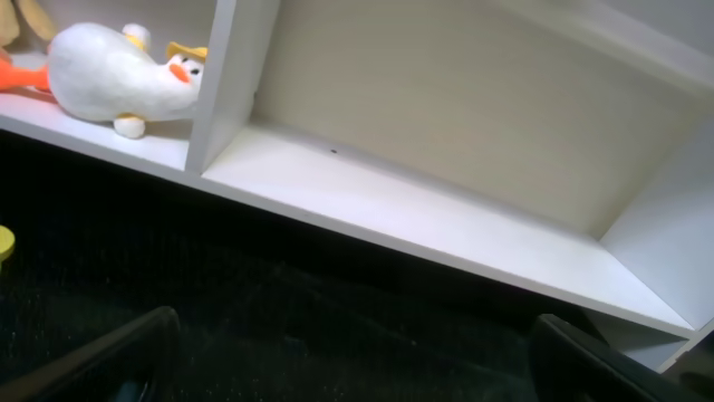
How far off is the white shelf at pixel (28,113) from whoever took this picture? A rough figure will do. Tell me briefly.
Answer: 29 cm.
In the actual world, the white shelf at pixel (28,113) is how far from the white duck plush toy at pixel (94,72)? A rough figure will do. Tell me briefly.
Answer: Around 6 cm.
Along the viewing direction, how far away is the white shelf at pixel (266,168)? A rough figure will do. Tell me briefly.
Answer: 35 cm.
